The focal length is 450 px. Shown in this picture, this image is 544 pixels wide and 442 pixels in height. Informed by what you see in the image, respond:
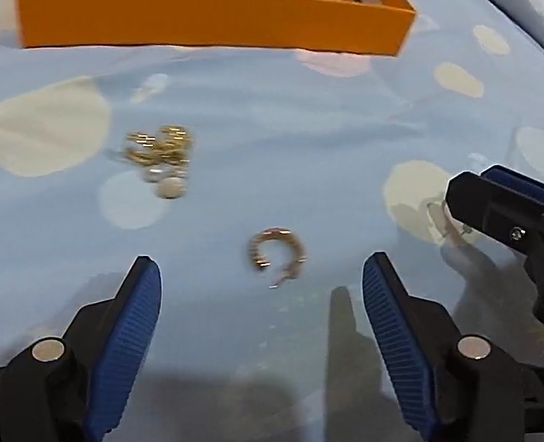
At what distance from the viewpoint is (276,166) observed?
0.563 ft

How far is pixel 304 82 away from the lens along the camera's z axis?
8.02 inches

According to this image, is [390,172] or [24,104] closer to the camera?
[24,104]

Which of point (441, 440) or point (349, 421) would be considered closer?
point (441, 440)

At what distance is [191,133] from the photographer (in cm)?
17.0

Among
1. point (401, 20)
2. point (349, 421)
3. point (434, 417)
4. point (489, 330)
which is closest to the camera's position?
point (434, 417)

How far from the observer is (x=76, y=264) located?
0.131 m

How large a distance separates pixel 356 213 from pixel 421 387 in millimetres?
97

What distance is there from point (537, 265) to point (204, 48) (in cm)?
17.0

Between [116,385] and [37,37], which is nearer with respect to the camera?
[116,385]

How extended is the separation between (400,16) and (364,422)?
0.196 meters

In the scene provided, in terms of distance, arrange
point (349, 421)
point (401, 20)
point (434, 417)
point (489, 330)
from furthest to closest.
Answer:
point (401, 20), point (489, 330), point (349, 421), point (434, 417)

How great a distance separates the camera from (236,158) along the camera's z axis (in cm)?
16.9

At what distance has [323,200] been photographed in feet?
0.551

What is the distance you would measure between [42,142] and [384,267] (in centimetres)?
12.8

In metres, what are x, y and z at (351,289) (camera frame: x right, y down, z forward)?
(0.027, 0.024, 0.150)

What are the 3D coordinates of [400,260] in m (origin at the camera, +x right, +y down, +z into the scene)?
(0.048, 0.015, 0.161)

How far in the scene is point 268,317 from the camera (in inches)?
5.44

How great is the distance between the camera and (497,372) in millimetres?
73

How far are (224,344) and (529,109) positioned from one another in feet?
0.776

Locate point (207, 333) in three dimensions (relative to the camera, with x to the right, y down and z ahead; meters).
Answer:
(-0.019, 0.034, 0.131)

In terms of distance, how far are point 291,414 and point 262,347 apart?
23 millimetres

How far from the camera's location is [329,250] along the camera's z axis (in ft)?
0.513
